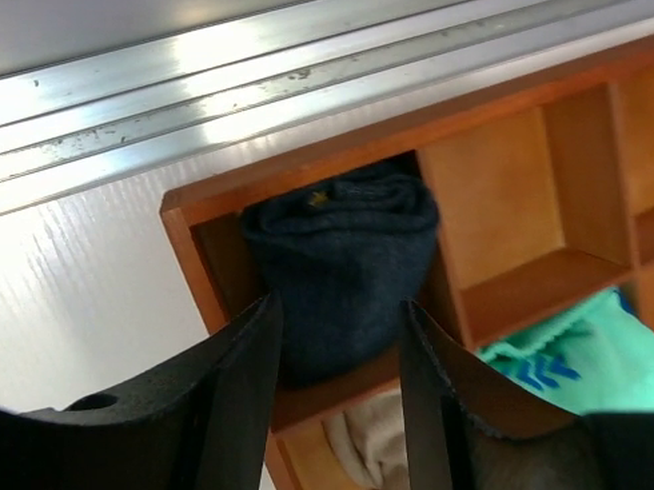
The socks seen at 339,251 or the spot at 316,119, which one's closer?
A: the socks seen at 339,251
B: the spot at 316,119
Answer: A: the socks seen at 339,251
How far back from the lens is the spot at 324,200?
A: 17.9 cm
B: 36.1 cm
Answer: A: 17.9 cm
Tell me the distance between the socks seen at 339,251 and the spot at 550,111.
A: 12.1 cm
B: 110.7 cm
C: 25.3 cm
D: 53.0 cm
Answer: A: 12.1 cm
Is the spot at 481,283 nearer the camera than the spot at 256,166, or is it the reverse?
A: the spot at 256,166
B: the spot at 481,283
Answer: A: the spot at 256,166
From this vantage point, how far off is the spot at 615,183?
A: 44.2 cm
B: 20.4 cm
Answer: B: 20.4 cm
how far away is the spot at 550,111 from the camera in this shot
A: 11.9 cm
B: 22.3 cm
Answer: B: 22.3 cm
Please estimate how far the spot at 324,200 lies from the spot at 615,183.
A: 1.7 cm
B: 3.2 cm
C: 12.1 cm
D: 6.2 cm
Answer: C: 12.1 cm
